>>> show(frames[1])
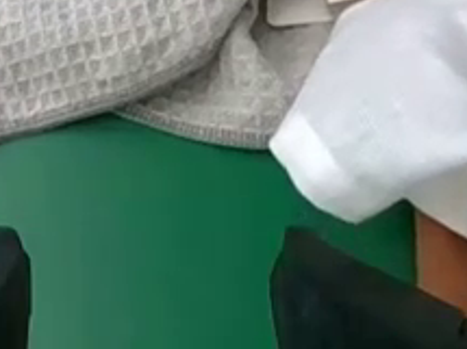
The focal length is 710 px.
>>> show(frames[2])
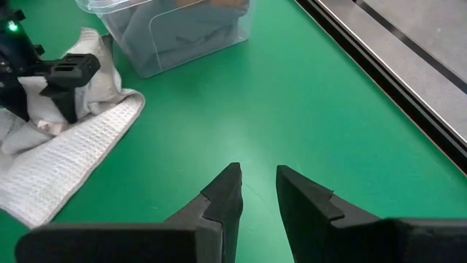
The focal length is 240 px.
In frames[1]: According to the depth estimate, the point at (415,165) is 21.2 centimeters from the camera.
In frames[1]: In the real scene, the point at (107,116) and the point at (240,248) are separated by 7.7 centimeters, point to point.
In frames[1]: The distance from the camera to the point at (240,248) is 25.6 centimeters.
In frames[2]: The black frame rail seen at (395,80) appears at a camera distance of 37.9 centimeters.
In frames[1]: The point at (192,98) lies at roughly 27.8 centimeters from the camera.
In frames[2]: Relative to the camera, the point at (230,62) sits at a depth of 42.0 centimeters.
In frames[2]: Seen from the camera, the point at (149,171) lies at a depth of 32.4 centimeters.
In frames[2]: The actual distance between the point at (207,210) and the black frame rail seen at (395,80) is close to 42.9 centimeters.
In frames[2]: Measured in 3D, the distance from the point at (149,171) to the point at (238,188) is 26.9 centimeters.
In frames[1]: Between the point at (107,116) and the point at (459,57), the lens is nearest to the point at (459,57).
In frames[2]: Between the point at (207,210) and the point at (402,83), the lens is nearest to the point at (207,210).
